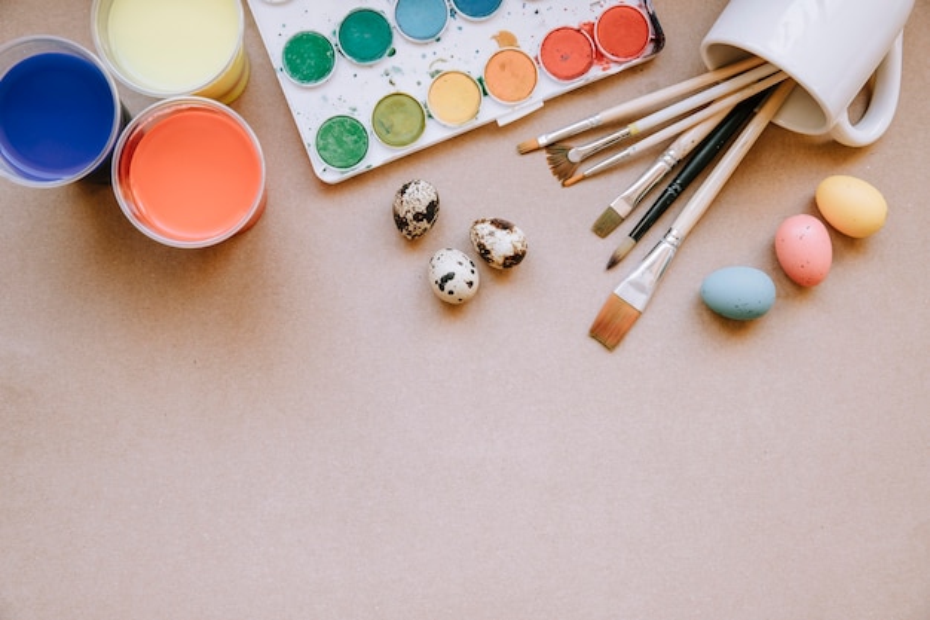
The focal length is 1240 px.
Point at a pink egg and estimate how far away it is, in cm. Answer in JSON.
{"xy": [804, 250], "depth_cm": 63.6}
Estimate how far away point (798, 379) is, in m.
0.66
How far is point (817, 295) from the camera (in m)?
0.66
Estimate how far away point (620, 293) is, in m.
0.65
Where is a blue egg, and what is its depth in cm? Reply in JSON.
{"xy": [739, 293], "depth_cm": 63.0}
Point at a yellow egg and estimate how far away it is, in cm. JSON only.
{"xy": [852, 205], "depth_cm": 64.0}
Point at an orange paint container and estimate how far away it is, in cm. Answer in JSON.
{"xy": [189, 173], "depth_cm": 62.3}
